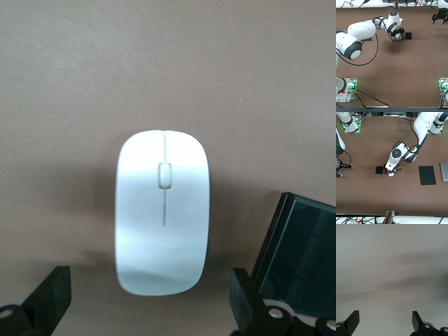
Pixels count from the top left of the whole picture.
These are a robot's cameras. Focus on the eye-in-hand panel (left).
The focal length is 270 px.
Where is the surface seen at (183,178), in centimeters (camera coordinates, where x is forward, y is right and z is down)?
(15.5, 0.9, 0.6)

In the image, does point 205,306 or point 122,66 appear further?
point 205,306

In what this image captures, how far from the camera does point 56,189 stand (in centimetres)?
16.7

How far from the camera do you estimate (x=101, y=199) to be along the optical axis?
0.172 meters

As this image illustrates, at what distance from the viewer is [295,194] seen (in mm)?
184

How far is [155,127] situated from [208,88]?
0.134ft

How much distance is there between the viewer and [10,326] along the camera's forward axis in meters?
0.097

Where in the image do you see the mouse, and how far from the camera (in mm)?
(163,210), 155 mm

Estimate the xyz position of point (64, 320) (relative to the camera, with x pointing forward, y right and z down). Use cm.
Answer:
(18.2, -7.1, 10.3)

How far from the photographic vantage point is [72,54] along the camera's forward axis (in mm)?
156

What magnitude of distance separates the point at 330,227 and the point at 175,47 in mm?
158

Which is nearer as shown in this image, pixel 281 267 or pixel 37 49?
pixel 37 49

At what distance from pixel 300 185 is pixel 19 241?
0.190m

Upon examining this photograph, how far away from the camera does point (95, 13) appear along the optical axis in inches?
6.08

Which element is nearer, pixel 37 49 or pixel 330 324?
pixel 330 324

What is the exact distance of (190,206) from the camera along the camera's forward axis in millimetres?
158

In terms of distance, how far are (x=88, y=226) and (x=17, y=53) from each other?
4.30 inches

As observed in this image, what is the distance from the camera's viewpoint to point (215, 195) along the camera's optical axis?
0.596ft
